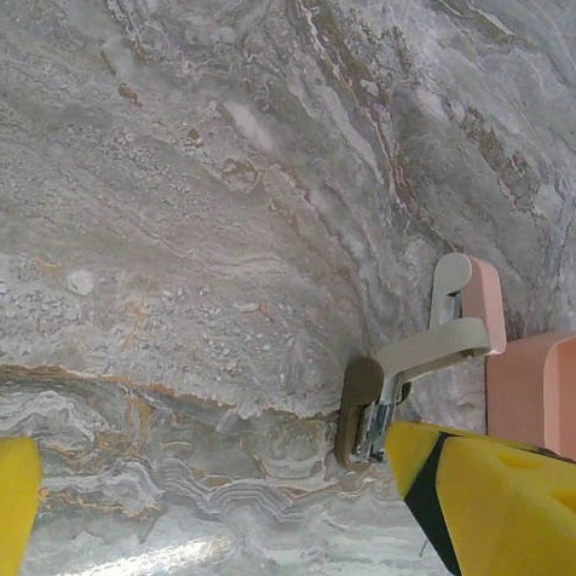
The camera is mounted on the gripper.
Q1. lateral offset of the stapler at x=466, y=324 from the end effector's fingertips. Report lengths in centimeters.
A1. That's 11.0 centimeters to the right.

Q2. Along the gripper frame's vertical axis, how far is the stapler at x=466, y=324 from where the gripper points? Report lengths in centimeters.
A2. You'd move 4.3 centimeters down.

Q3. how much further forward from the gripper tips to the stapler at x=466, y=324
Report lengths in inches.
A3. Looks like 5.1 inches.

